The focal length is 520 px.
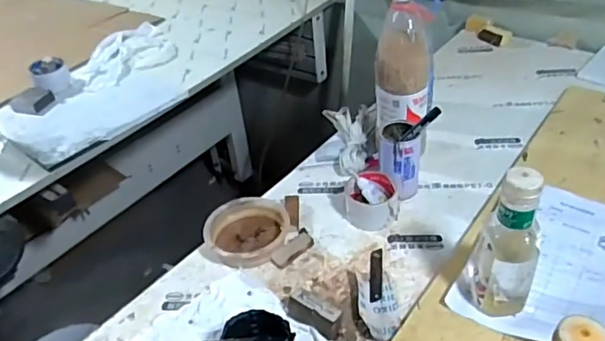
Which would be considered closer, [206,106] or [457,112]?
[457,112]

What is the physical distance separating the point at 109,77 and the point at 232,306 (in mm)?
760

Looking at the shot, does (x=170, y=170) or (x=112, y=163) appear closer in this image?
(x=112, y=163)

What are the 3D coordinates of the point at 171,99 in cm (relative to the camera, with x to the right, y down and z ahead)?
(-28.8, -15.6, 114.1)

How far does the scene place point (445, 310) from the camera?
26.17 inches

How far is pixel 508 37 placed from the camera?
3.921ft

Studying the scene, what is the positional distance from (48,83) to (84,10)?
0.55m

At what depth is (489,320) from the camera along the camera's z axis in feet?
2.13

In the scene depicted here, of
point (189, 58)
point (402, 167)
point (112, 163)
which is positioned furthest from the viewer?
point (112, 163)

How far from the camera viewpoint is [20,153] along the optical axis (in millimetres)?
1038

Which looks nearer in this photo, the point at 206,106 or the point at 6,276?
the point at 6,276

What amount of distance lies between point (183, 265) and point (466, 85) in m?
0.68

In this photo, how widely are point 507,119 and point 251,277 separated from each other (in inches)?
22.74

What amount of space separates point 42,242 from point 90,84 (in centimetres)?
55.0

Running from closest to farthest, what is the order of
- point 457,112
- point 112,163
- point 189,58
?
point 457,112
point 189,58
point 112,163

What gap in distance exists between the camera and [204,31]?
1426 mm

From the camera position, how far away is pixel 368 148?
0.94 metres

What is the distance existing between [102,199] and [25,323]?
58.6 cm

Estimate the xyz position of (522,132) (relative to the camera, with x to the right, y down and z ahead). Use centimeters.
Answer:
(40.0, -6.9, 94.2)

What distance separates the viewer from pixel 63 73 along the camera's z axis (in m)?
1.22

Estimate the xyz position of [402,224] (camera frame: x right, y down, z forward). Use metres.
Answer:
(0.156, 0.084, 0.813)

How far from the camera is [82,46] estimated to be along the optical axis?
1.44m

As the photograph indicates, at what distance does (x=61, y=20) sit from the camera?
156.6 centimetres
